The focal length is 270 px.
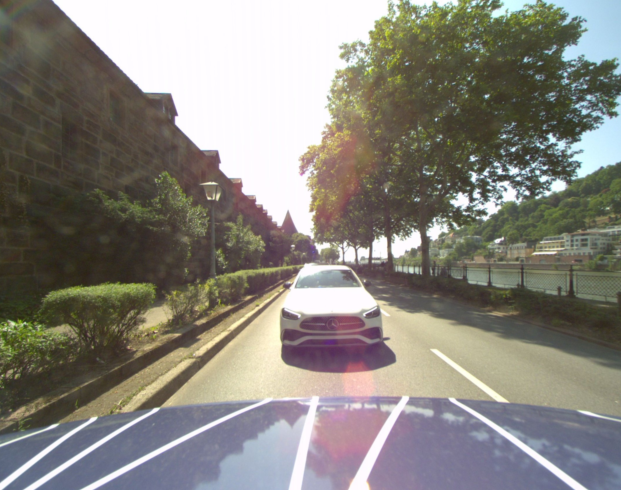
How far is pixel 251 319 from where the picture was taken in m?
7.09

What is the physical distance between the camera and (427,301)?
11.3 m

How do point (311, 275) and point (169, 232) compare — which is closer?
point (311, 275)

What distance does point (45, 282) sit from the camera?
304 inches

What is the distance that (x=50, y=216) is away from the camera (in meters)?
7.66

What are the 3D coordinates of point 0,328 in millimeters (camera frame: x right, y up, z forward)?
(-6170, -1672, 5330)

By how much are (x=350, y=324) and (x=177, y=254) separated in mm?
9896

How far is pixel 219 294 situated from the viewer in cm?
698

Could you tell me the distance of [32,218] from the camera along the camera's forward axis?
724 centimetres

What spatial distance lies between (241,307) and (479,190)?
74.7ft

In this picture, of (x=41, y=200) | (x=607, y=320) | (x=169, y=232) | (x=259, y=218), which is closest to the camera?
(x=607, y=320)

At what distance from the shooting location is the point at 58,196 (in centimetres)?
807

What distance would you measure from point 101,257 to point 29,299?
6.33 feet

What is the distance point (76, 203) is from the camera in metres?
8.08

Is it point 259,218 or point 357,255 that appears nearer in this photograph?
point 259,218

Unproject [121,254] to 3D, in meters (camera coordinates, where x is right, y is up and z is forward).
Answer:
(-6.13, -0.32, 8.79)

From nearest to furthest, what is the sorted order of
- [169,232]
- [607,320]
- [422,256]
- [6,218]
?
[607,320] < [6,218] < [169,232] < [422,256]

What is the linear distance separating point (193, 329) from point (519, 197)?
22.3 meters

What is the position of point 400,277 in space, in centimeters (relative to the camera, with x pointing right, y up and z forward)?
(657, -242, 1909)

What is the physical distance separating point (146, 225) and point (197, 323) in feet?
18.4

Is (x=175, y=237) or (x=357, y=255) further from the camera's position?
(x=357, y=255)

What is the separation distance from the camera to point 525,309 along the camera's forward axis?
723cm

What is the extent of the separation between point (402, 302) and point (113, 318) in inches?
392
